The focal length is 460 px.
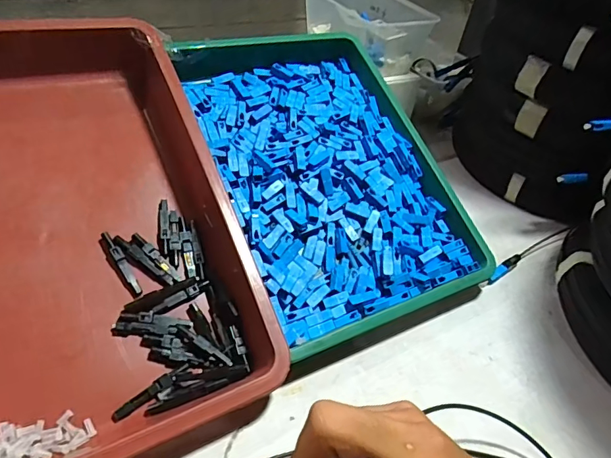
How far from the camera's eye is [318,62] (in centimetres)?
53.1

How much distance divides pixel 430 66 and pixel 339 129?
0.360m

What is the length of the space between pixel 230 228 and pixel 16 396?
0.182 m

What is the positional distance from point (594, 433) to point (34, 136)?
0.507m

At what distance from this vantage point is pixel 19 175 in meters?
0.373

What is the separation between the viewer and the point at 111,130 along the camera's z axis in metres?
0.415

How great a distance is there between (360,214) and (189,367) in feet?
0.674

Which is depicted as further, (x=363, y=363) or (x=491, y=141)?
(x=491, y=141)

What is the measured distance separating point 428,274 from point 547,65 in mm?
250

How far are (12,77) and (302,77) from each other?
0.273 metres

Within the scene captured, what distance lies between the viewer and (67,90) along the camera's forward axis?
1.368 feet

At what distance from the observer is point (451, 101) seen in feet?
2.199

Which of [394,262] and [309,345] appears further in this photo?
[394,262]

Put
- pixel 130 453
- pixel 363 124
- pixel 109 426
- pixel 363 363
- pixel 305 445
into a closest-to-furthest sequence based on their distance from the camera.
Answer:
pixel 305 445 → pixel 130 453 → pixel 109 426 → pixel 363 363 → pixel 363 124

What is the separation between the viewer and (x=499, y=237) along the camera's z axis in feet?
1.707

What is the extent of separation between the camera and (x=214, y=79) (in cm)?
47.5

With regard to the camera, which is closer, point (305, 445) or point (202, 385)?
point (305, 445)

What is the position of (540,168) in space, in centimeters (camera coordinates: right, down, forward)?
(26.0, -6.8, 51.2)

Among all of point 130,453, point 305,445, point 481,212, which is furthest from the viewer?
point 481,212

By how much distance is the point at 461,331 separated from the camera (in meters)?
0.414

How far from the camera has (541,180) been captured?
514 millimetres

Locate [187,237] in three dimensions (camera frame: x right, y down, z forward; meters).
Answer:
(-0.099, 0.007, 0.387)

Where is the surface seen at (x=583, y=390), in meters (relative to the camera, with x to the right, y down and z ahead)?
(0.226, 0.132, 0.375)
